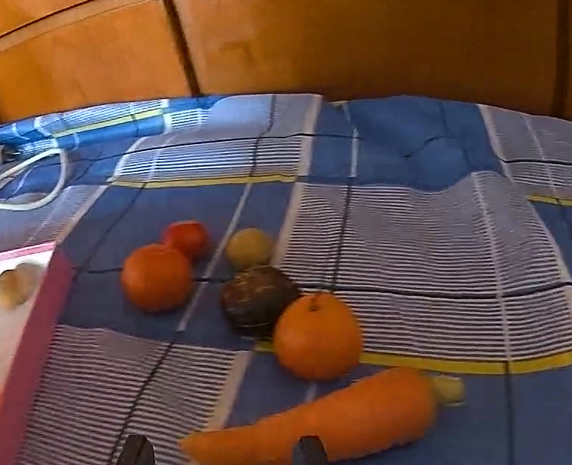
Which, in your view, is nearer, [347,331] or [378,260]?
[347,331]

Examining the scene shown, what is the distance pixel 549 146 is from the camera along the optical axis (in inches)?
13.59

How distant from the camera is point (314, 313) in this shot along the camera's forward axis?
200 millimetres

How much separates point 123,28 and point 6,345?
0.37 meters

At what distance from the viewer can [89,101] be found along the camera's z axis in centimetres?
50.9

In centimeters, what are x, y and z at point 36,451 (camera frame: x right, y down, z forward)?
(-11.9, 10.2, 17.9)

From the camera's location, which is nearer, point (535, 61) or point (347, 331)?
point (347, 331)

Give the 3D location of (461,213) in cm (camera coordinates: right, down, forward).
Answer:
(11.6, -1.6, 29.3)

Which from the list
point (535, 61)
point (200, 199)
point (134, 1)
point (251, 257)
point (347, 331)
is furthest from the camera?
point (134, 1)

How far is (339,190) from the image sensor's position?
332 millimetres

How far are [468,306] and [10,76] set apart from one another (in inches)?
22.44

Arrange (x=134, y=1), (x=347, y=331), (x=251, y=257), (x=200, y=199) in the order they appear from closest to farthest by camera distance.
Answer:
(x=347, y=331)
(x=251, y=257)
(x=200, y=199)
(x=134, y=1)

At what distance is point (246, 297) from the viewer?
228 millimetres

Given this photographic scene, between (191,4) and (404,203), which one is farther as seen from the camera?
(191,4)

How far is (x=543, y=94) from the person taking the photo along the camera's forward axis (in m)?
0.41

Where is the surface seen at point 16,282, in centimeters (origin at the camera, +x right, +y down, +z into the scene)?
(-17.5, 2.7, 26.4)

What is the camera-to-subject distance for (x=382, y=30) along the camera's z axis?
418mm

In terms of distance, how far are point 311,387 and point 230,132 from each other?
0.909 feet

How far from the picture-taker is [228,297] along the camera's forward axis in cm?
23.2

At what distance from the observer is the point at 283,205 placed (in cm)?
32.9

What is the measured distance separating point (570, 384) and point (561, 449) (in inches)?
1.30

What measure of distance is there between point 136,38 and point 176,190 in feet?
0.71

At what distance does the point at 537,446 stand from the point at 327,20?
39.9cm
